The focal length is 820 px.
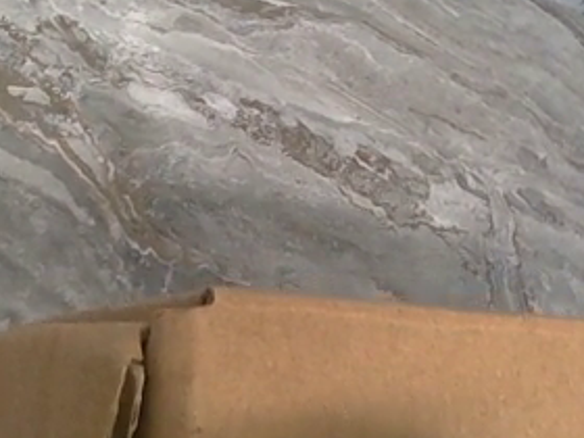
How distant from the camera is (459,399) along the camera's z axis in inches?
4.18

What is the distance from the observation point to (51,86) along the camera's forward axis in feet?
1.034

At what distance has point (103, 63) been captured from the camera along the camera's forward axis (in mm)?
340

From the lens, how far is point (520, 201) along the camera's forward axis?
492mm

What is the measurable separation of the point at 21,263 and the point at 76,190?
1.59 inches

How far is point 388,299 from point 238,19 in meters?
0.161

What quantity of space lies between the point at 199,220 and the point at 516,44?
0.377m

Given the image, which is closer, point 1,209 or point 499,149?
point 1,209

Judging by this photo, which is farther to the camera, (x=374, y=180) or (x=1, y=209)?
(x=374, y=180)

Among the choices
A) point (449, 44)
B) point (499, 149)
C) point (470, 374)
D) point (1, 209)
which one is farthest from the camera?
point (449, 44)

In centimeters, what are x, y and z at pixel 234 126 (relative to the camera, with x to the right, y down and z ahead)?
(-2.6, -4.2, 37.0)

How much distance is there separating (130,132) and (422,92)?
21.9 centimetres

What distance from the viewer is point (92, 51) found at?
340mm

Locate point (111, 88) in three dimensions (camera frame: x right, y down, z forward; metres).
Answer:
(-0.075, -0.054, 0.335)

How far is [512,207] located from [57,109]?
0.279 m

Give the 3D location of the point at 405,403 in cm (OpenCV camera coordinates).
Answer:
(1.4, 2.2, 10.1)

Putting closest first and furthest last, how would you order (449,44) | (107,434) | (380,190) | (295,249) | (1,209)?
(107,434)
(1,209)
(295,249)
(380,190)
(449,44)

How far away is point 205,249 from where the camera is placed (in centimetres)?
32.0

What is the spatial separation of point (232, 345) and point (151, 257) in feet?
0.714

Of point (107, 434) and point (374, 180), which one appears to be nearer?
point (107, 434)

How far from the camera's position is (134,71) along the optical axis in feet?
1.142

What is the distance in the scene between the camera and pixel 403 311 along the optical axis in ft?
0.347

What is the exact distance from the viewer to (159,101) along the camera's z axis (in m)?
0.349
